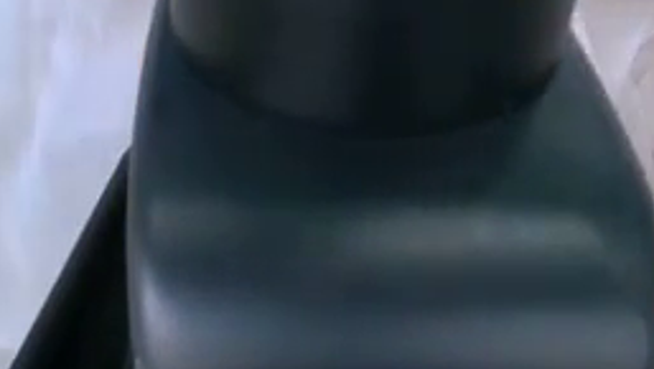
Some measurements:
Along the camera's viewing axis, point column 16, row 209 is 14.7 centimeters out.
The distance between the camera and point column 69, row 164 comes out to 15.6 centimeters.
The real-world distance between point column 47, row 47 and point column 69, row 164 is approximately 2.3 centimeters.
Looking through the camera, point column 41, row 100 is about 14.8 centimeters away.
Seen from the camera, point column 62, row 161 lies at a depth of 15.5 centimeters.
In camera coordinates, point column 67, row 67 has a depth of 15.0 centimeters.
The distance separating point column 67, row 67 and point column 41, row 47 is roughly 0.7 centimeters.
